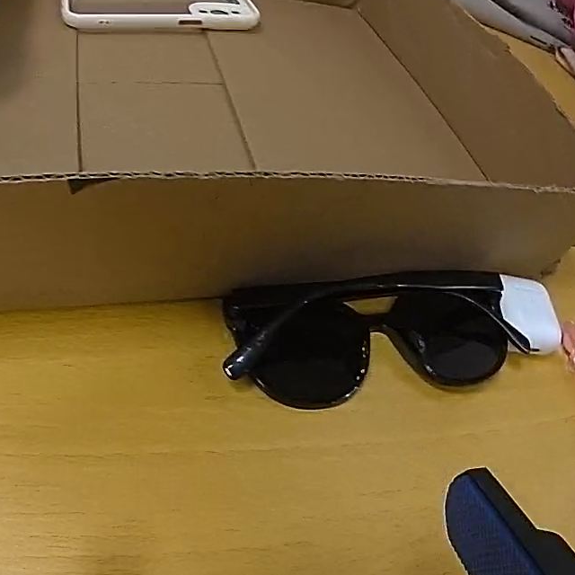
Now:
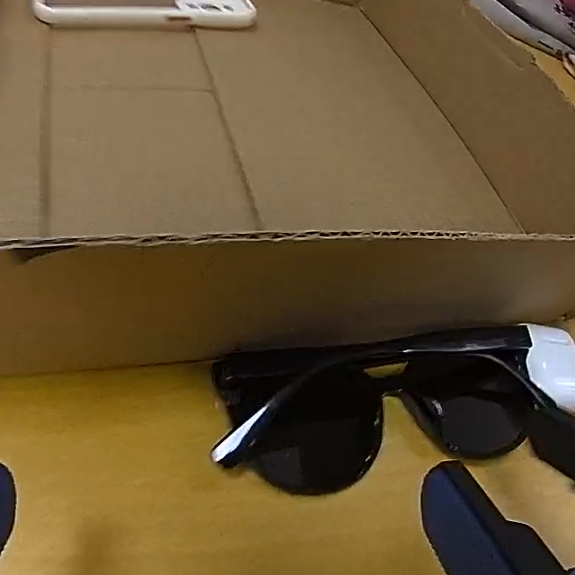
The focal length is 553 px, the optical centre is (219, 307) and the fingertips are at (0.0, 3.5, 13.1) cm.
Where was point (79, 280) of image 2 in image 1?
[109, 220]
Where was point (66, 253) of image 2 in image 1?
[101, 188]
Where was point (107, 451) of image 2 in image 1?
[133, 370]
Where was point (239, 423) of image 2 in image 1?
[245, 343]
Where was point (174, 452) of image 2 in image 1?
[191, 371]
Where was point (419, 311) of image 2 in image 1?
[402, 255]
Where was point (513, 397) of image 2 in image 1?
[491, 338]
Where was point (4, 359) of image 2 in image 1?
[47, 292]
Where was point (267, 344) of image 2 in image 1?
[268, 280]
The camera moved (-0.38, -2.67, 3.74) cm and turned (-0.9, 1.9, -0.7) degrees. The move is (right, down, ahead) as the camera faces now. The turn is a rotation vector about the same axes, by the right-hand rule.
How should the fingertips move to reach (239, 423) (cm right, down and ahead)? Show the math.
Same point in image 1: (245, 343)
Lens distortion: small
Corrected for the turn = (245, 343) rotated by (0.9, -1.9, 0.7) degrees = (226, 334)
Disparity in y = 334 - 423 = -89 px
Pixels from centre = 334 - 307 = 27 px
Depth = (focal length × move down - pixels from centre × move ahead) / disparity = (553 × (-2.67) - 27 × 3.74) / (-89) = (-1476.51 - 100.98) / (-89) = -1577.49 / (-89) = 17.7 cm
Right of the camera = (x - centre x) × depth / focal length = (239 - 219) × 17.7 / 553 = 0.6 cm
Down from the camera = (y - centre y) × depth / focal length = (423 - 307) × 17.7 / 553 = 3.7 cm
From the fingertips = (right, down, depth) - fingertips = (0.6, 3.7, 17.7) - (0.0, 3.5, 13.1) = (0.6, 0.2, 4.6) cm
Between the fingers? no
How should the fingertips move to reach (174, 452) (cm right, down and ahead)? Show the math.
Same point in image 1: (191, 371)
Lens distortion: small
Corrected for the turn = (191, 371) rotated by (0.9, -1.9, 0.7) degrees = (172, 362)
Disparity in y = 362 - 452 = -90 px
Pixels from centre = 362 - 307 = 55 px
Depth = (focal length × move down - pixels from centre × move ahead) / disparity = (553 × (-2.67) - 55 × 3.74) / (-90) = (-1476.51 - 205.7) / (-90) = -1682.21 / (-90) = 18.7 cm
Right of the camera = (x - centre x) × depth / focal length = (174 - 219) × 18.7 / 553 = -1.5 cm
Down from the camera = (y - centre y) × depth / focal length = (452 - 307) × 18.7 / 553 = 4.9 cm
From the fingertips = (right, down, depth) - fingertips = (-1.5, 4.9, 18.7) - (0.0, 3.5, 13.1) = (-1.5, 1.4, 5.6) cm
Between the fingers? no
